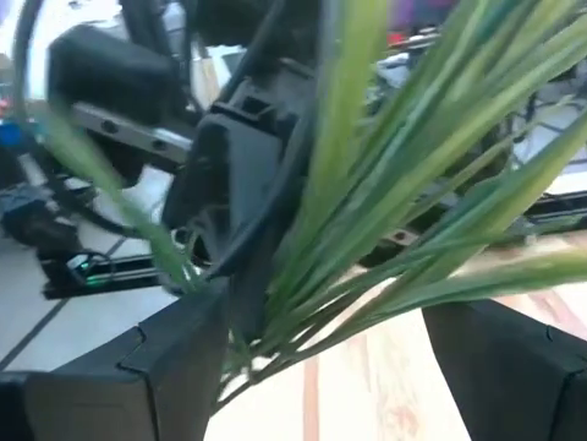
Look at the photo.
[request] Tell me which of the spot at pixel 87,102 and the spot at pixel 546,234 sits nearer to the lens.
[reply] the spot at pixel 87,102
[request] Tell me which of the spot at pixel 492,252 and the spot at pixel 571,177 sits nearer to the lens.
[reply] the spot at pixel 492,252
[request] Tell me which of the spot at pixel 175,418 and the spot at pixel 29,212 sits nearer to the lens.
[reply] the spot at pixel 175,418
